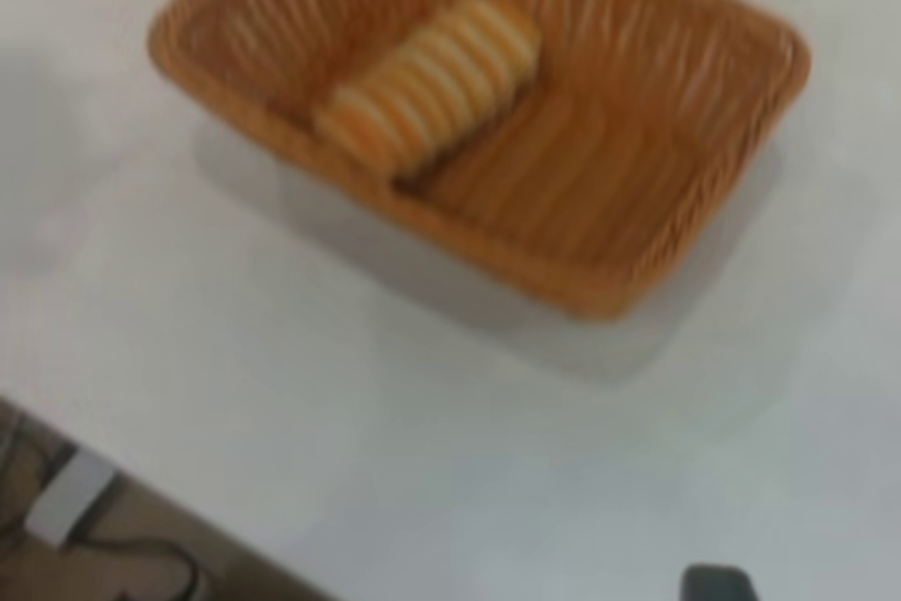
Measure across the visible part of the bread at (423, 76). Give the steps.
Real size ≈ 6.1 cm
Edge pixels: (399, 44), (468, 136)
Apparent size = sqrt((468 - 399)^2 + (136 - 44)^2) = 115 px
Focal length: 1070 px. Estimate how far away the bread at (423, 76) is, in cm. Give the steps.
Depth = focal length * real size / apparent size = 1070 * 6.1 / 115 = 56.8 cm
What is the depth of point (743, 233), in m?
0.596
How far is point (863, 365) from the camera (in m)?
0.561
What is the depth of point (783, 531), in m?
0.521
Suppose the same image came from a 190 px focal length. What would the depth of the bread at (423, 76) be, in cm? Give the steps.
Depth = focal length * real size / apparent size = 190 * 6.1 / 115 = 10.1 cm
